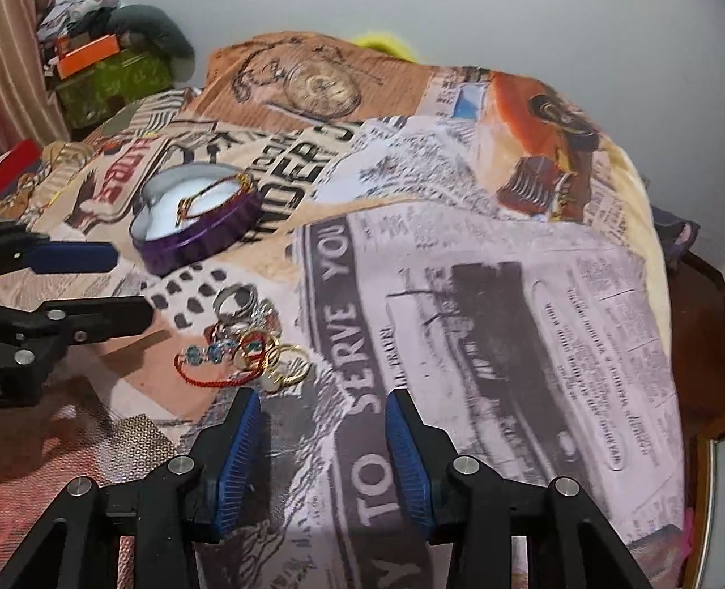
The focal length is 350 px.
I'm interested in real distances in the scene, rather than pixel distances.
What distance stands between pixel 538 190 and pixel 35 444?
1.600 ft

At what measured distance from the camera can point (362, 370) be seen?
151 millimetres

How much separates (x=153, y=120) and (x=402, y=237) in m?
1.02

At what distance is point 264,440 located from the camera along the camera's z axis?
0.12 m

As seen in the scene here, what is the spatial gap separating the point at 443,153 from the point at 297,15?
4.242 feet

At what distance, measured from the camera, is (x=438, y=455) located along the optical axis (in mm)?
84

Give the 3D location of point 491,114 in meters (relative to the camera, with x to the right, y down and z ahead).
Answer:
(0.244, -0.327, 0.549)

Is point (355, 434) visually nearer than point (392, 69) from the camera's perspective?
Yes

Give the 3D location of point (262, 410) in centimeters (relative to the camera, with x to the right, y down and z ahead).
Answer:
(-3.9, 4.6, 12.8)

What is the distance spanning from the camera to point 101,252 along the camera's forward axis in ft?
0.49

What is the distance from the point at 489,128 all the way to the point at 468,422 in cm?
41.1

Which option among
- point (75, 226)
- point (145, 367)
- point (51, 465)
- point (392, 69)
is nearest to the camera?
point (51, 465)

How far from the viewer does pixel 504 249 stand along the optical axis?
22.5 centimetres

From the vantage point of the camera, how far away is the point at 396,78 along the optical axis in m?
0.60

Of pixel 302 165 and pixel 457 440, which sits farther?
pixel 302 165

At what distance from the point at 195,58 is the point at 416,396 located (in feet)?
6.07

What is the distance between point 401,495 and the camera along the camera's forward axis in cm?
11.2

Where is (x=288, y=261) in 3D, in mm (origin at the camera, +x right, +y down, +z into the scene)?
(-40, -18, 185)

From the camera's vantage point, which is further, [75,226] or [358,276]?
[75,226]

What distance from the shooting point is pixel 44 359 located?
0.257 feet

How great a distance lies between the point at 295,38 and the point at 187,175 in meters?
0.48

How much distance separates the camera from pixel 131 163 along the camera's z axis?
29.5cm

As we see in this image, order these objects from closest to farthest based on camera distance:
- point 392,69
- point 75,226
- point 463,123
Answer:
point 75,226
point 463,123
point 392,69
